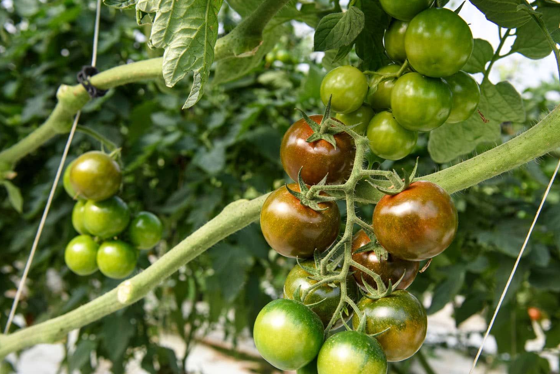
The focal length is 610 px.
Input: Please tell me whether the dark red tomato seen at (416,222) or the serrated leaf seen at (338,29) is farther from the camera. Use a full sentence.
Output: Between the dark red tomato seen at (416,222) and the serrated leaf seen at (338,29), the more distant from the lens is the serrated leaf.
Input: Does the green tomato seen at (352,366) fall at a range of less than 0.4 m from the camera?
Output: yes
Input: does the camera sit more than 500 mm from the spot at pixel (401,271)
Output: no
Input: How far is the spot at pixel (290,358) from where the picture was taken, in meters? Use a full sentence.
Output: The camera is separated from the spot at pixel (290,358) by 0.299 m.
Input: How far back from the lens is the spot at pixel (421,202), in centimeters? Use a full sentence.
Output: Looking through the camera, the spot at pixel (421,202) is about 28.9 cm away.
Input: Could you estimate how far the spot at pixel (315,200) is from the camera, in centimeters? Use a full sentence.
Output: The spot at pixel (315,200) is at a depth of 31.3 cm.
